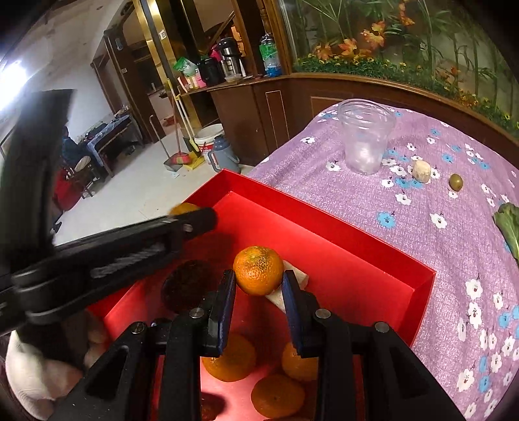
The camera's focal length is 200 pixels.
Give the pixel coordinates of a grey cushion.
not found
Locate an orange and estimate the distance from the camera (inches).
258,270, 4 in
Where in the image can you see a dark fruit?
188,284
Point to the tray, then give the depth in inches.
325,227, 7 in
